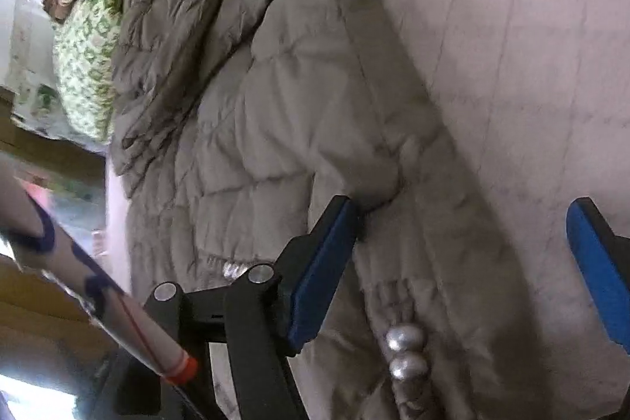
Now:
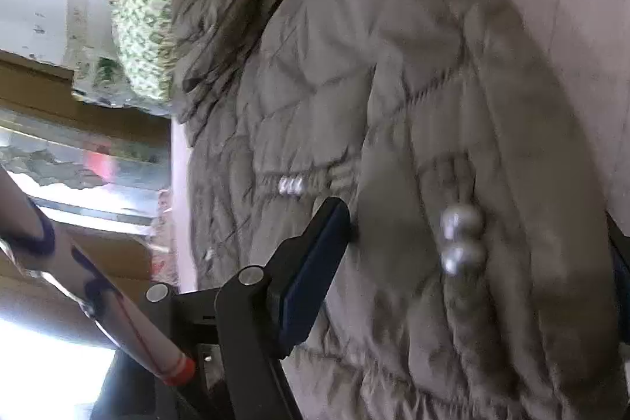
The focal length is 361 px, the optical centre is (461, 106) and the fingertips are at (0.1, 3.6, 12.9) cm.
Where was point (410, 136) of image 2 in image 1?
[352, 255]
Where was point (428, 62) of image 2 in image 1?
[367, 187]
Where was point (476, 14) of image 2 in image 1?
[412, 147]
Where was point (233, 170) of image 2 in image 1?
[175, 239]
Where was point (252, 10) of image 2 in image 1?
[190, 76]
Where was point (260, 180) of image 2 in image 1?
[203, 258]
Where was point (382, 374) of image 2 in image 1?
out of view
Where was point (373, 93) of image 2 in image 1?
[314, 203]
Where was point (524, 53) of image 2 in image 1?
[456, 187]
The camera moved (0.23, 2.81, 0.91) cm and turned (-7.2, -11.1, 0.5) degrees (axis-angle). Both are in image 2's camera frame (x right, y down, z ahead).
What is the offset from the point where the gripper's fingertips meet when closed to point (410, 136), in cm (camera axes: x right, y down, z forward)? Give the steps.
In image 1: (352, 255)
Lens distortion: too large to triangulate
Estimated depth ~ 11.7 cm
Right of the camera = (x - centre x) * depth / focal length = (410 - 461) * 11.7 / 361 = -1.7 cm
Down from the camera = (y - centre y) * depth / focal length = (136 - 106) * 11.7 / 361 = 1.0 cm
From the fingertips = (right, down, depth) - fingertips = (-1.7, 1.0, 11.7) - (0.1, 3.6, 12.9) = (-1.8, -2.6, -1.2) cm
Would closing now pinch that exact spot? no
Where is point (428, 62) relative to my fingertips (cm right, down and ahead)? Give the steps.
In image 1: (367, 187)
Lens distortion: small
Corrected for the turn = (367, 187) rotated by (7.2, 11.1, -0.5) degrees = (441, 139)
Parallax in y = 139 - 62 = 77 px
Pixels from centre = 139 - 106 = 33 px
Depth = (focal length * move down - pixels from centre * move ahead) / parallax = (361 * 2.81 - 33 * 0.91) / 77 = (1014.41 - 30.03) / 77 = 984.38 / 77 = 12.8 cm
Right of the camera = (x - centre x) * depth / focal length = (428 - 461) * 12.8 / 361 = -1.2 cm
Down from the camera = (y - centre y) * depth / focal length = (62 - 106) * 12.8 / 361 = -1.6 cm
From the fingertips = (right, down, depth) - fingertips = (-1.2, -1.6, 12.8) - (0.1, 3.6, 12.9) = (-1.3, -5.2, -0.1) cm
Would closing now pinch that exact spot? no
